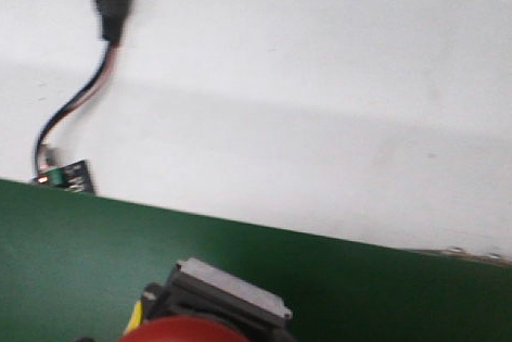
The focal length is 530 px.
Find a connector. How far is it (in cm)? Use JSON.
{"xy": [110, 3], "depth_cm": 30.5}
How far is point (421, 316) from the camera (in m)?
0.221
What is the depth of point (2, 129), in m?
0.321
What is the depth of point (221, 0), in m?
0.310
